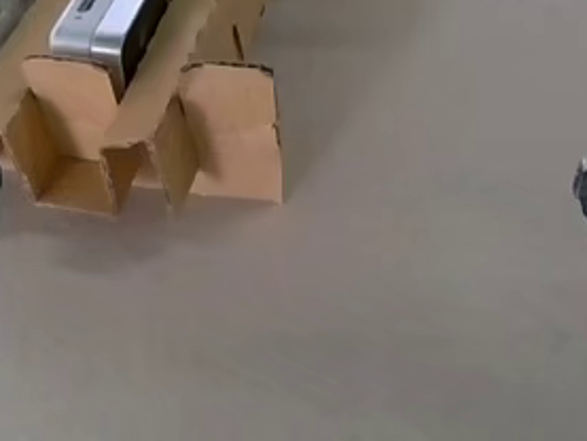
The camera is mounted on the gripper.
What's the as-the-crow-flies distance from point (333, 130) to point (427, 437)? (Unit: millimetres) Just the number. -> 101
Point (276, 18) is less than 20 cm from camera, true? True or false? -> False.
